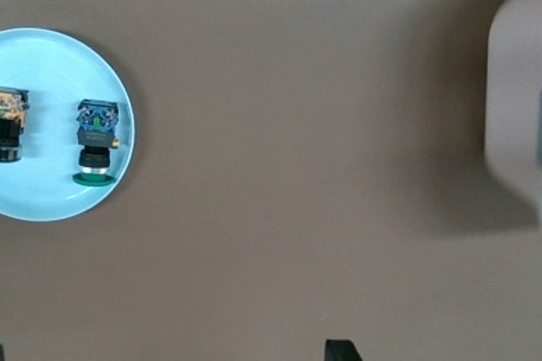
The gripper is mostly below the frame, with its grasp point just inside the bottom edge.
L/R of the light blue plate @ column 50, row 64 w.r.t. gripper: left
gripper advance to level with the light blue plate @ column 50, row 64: 349 millimeters
